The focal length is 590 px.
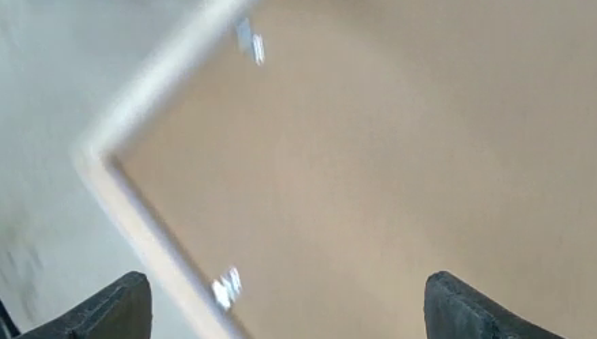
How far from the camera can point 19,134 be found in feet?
1.130

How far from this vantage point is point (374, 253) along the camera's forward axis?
0.260 meters

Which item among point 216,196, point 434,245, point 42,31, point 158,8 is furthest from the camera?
point 42,31

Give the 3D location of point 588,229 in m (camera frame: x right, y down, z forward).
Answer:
(0.116, 0.024, 0.235)

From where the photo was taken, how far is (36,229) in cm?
33.6

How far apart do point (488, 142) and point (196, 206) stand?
0.139 m

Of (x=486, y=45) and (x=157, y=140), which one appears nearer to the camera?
(x=486, y=45)

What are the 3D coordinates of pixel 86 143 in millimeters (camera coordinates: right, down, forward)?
(-117, -14, 328)

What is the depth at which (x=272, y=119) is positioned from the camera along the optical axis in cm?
28.1

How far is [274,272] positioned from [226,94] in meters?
0.089

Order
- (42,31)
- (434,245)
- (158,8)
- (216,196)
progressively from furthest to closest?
(42,31) → (158,8) → (216,196) → (434,245)

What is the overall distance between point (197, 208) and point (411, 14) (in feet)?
0.440

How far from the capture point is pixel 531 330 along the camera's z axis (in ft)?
0.333

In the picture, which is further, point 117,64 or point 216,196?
point 117,64

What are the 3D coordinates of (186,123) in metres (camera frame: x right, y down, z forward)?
(-0.055, -0.022, 0.296)

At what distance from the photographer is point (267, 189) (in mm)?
278

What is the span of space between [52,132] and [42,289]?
0.089 metres

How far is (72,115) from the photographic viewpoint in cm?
33.2

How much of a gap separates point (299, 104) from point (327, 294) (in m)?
0.088

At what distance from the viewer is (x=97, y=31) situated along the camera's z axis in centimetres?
33.1

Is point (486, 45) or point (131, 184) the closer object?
point (486, 45)

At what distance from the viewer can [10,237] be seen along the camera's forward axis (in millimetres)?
342

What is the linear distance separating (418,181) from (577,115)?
0.226 ft
